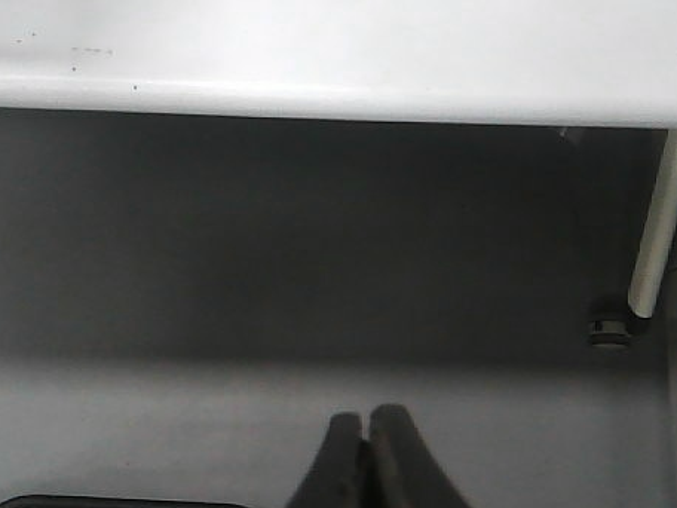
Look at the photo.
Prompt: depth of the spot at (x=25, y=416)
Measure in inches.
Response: approximately 41.1 inches

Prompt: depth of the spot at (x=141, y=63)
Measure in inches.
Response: approximately 15.2 inches

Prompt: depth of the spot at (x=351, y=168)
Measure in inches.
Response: approximately 44.8 inches

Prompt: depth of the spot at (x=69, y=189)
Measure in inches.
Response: approximately 44.9 inches

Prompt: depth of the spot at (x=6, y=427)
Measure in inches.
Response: approximately 41.0 inches

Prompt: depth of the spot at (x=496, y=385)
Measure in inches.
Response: approximately 41.0 inches

